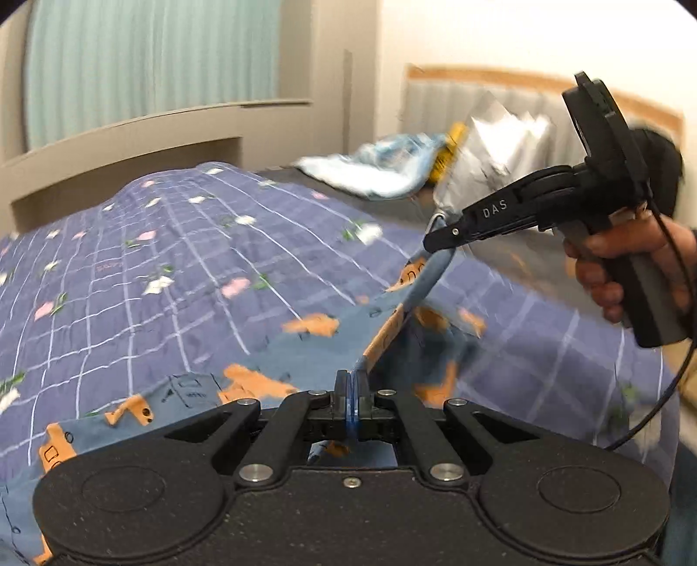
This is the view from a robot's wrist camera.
Prompt: Let me know the depth of the silver bag at 501,144. (in cm) Digits only.
Response: 71.2

Prompt: Does the purple checked quilt at 153,270 lie farther from the camera than the spot at pixel 524,119? Return a boolean.
Response: false

Prompt: At what distance from the camera does the spot at pixel 285,154 appear (cm)? Digits only.
Response: 184.2

